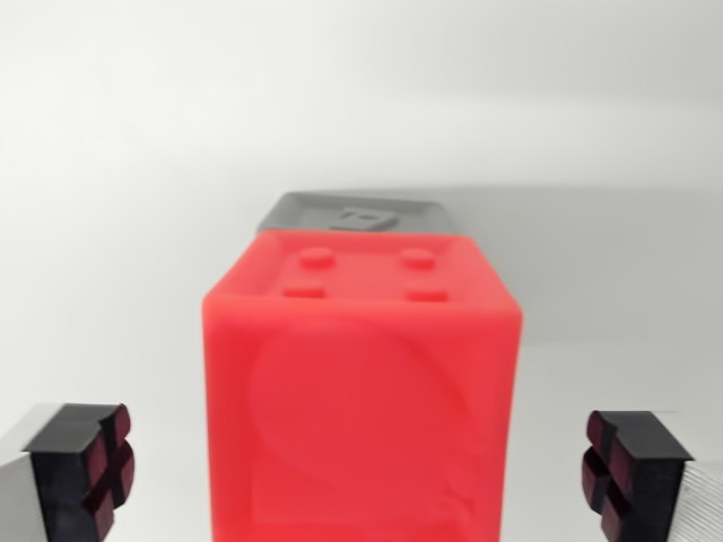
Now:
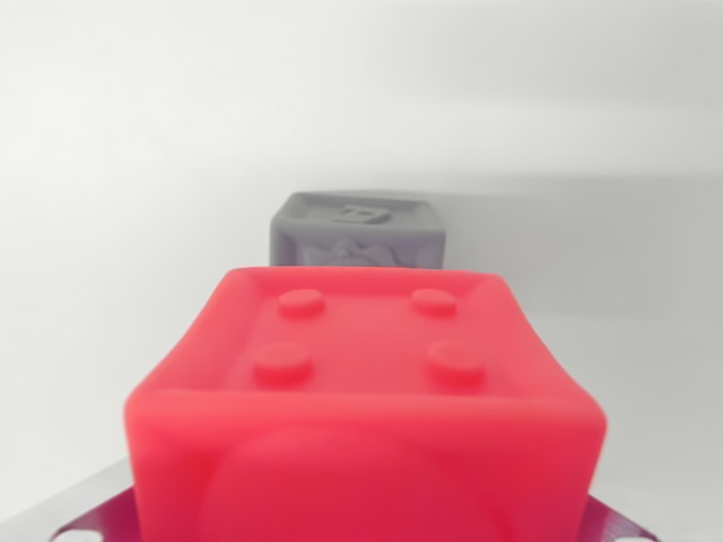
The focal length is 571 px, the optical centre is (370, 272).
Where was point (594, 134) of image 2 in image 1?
[627, 125]
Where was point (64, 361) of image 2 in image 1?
[29, 384]
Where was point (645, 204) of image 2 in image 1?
[683, 204]
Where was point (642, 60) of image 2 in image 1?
[682, 40]
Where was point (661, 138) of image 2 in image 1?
[702, 129]
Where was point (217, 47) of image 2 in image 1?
[196, 26]
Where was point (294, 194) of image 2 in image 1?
[286, 194]
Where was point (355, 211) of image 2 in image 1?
[356, 215]
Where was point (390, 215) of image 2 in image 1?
[397, 219]
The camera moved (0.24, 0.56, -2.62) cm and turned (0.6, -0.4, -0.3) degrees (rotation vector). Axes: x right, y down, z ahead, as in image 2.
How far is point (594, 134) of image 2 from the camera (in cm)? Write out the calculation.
Match in image 1: (627, 125)
Lens distortion: small
Corrected for the turn = (627, 125) rotated by (-0.6, 0.4, 0.3) degrees = (632, 132)
Disparity in x = 632 − 594 = 38 px
Pixels from centre = 632 − 370 = 262 px
Depth = (focal length × move right − pixels from centre × move ahead) / disparity = (571 × 0.24 − 262 × (-2.62)) / 38 = (137.04 − (-686.44)) / 38 = 823.48 / 38 = 21.7 cm
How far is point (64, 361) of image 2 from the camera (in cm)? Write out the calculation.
Match in image 1: (29, 384)
Lens distortion: small
Corrected for the turn = (29, 384) rotated by (-0.6, 0.4, 0.3) degrees = (33, 388)
Disparity in x = 33 − 64 = -31 px
Pixels from centre = 33 − 370 = -337 px
Depth = (focal length × move right − pixels from centre × move ahead) / disparity = (571 × 0.24 − (-337) × (-2.62)) / (-31) = (137.04 − 882.94) / (-31) = -745.9 / (-31) = 24.1 cm
